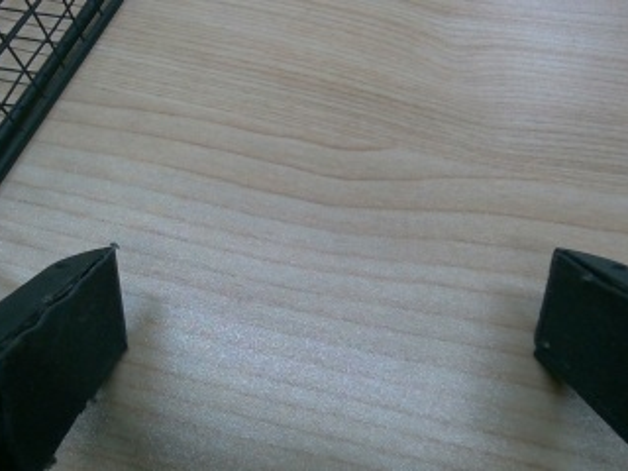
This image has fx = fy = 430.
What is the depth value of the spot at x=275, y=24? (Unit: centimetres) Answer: About 14.3 cm
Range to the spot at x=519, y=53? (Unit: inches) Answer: About 5.5 in
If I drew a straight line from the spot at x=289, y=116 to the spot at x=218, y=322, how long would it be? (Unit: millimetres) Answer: About 63 mm
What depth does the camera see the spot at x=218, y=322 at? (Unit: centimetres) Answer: About 9.7 cm
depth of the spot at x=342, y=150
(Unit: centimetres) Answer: About 12.0 cm
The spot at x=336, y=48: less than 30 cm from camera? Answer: Yes
